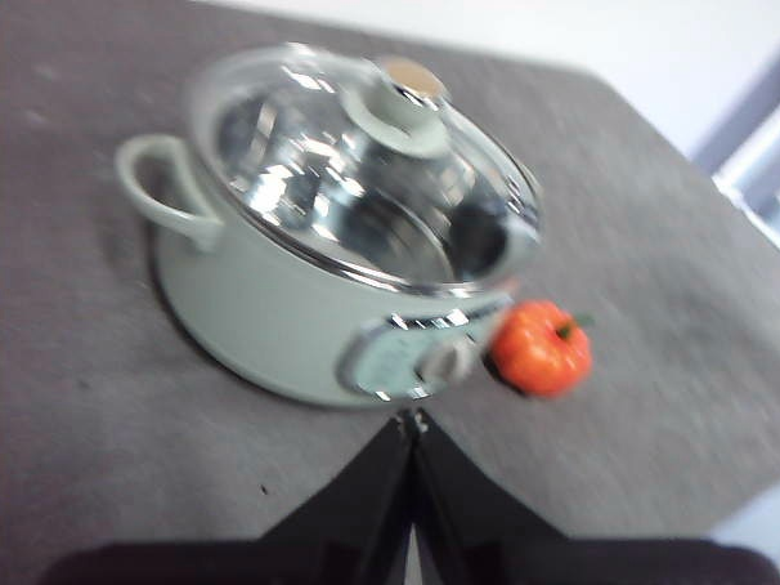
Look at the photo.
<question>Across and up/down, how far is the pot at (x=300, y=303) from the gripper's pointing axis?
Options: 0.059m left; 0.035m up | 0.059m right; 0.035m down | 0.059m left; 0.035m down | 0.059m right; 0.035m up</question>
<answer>0.059m left; 0.035m down</answer>
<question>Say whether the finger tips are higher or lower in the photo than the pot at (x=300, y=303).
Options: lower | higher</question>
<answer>lower</answer>
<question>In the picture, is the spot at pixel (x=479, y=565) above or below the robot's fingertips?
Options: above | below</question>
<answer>below</answer>
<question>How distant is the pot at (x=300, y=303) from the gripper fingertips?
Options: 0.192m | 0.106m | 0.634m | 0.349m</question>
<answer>0.192m</answer>
